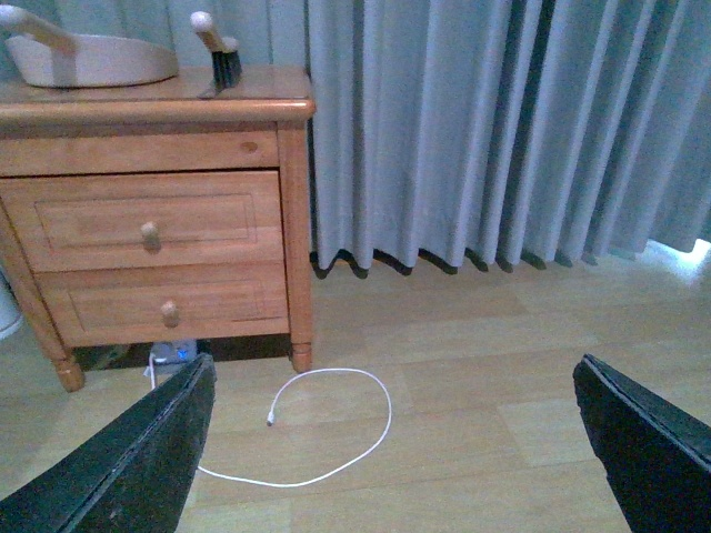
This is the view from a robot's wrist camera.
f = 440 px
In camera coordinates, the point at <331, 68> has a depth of 86 cm.
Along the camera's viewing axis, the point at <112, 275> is 70 cm out.
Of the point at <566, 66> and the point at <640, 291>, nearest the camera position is the point at <566, 66>.
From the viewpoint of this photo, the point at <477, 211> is 105 cm away.
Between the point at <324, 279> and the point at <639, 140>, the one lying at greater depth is the point at <324, 279>.
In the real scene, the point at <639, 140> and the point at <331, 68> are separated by 68 cm, point to point.
